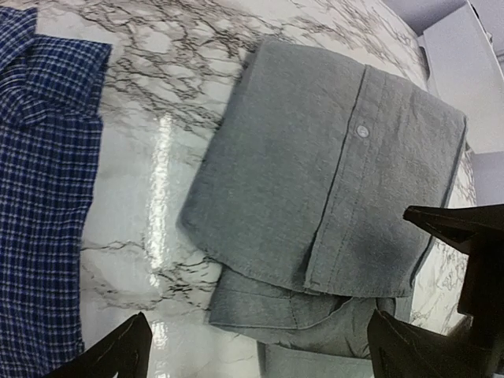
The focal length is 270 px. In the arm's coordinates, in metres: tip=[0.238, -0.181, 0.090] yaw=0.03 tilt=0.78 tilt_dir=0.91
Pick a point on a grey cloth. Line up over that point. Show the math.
Grey cloth: pixel (329, 143)
Going straight down, the gripper lands at: (192, 291)
Offset right in the image ≈ 0.108 m
Offset up in the image ≈ 0.111 m
Image right, in the arm's axes = (cos(yaw), sin(yaw)) = (cos(0.03), sin(0.03)) = (1.000, 0.030)
Image up, in the arm's axes = (-sin(yaw), cos(yaw)) = (-0.030, 1.000)
Move = offset right * image right + offset up * image up = 0.108 * (1.000, 0.030) + 0.111 * (-0.030, 1.000) = (0.105, 0.114) m
Goal = tip + move = (0.238, -0.181) + (0.105, 0.114) = (0.343, -0.067) m
Length of the move = sqrt(0.105^2 + 0.114^2) = 0.155 m
Lined up already (within 0.02 m)? 0.155 >= 0.02, so no
